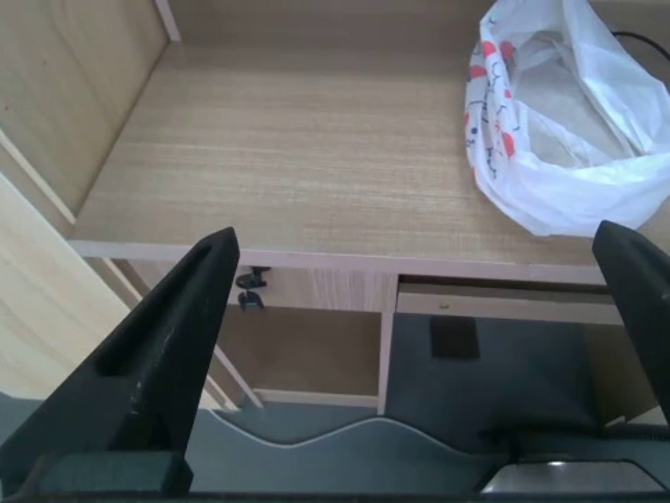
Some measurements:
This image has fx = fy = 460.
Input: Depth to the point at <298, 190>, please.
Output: 45.4 cm
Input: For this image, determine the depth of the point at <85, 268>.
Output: 48.8 cm
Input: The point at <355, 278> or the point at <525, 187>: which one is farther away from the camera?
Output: the point at <355, 278>
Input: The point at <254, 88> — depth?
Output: 54.4 cm
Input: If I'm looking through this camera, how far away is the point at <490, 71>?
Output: 43.1 cm
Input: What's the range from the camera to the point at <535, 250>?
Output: 40.3 cm
